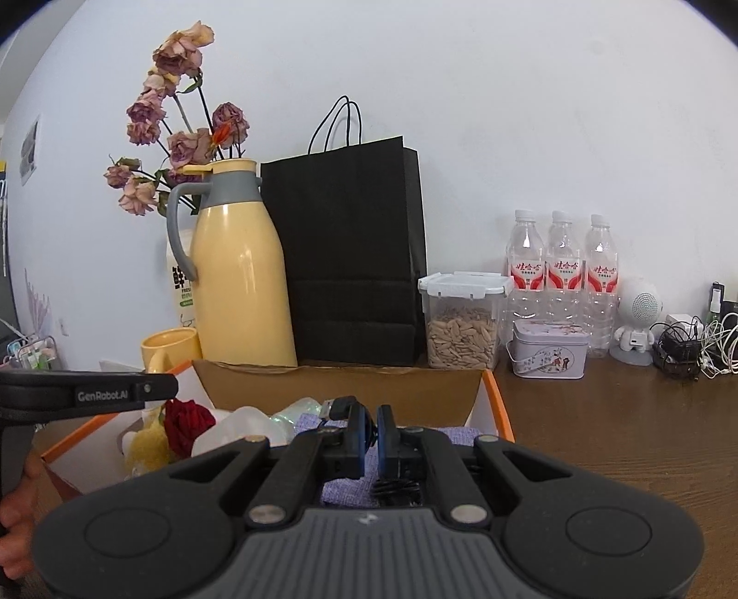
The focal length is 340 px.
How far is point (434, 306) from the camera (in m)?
0.445
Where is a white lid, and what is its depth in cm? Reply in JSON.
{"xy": [473, 285], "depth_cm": 40.9}
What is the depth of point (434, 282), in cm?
43.5
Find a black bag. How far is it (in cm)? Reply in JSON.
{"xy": [344, 208], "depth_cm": 46.9}
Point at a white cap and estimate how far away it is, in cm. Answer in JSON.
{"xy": [521, 215], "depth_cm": 45.8}
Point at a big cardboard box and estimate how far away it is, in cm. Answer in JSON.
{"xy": [421, 396], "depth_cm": 31.7}
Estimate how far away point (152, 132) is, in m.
0.455
